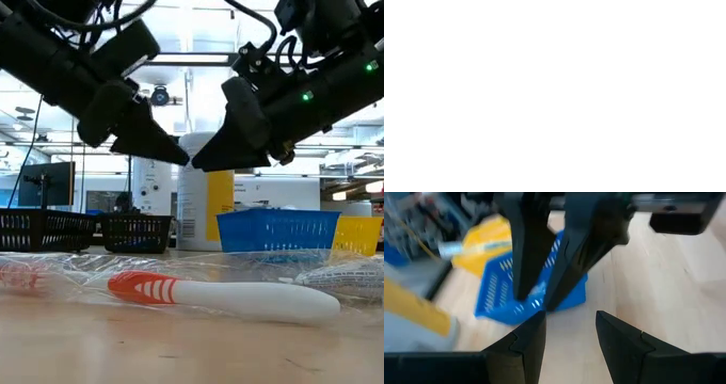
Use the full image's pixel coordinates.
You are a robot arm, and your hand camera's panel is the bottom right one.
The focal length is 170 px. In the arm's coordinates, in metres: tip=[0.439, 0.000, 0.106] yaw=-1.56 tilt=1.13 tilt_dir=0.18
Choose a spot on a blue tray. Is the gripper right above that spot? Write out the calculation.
Blue tray: at (512, 313)
Going straight down, the gripper lands at: (600, 372)
Error right in the picture ≈ -0.097 m
Error up in the picture ≈ 0.073 m
Picture right, in the arm's axes = (cos(yaw), sin(yaw)) = (cos(-1.56), sin(-1.56)) = (0.011, -1.000)
Picture up, in the arm's axes = (-sin(yaw), cos(yaw)) = (1.000, 0.011)
Move = error right × picture right + error up × picture up = -0.097 × (0.011, -1.000) + 0.073 × (1.000, 0.011) = (0.072, 0.098) m
New position = tip + move = (0.439, 0.000) + (0.072, 0.098) = (0.511, 0.098) m
Length of the move = √(0.072² + 0.098²) = 0.122 m
Lined up (within 0.02 m)? 0.122 ≥ 0.02, so no
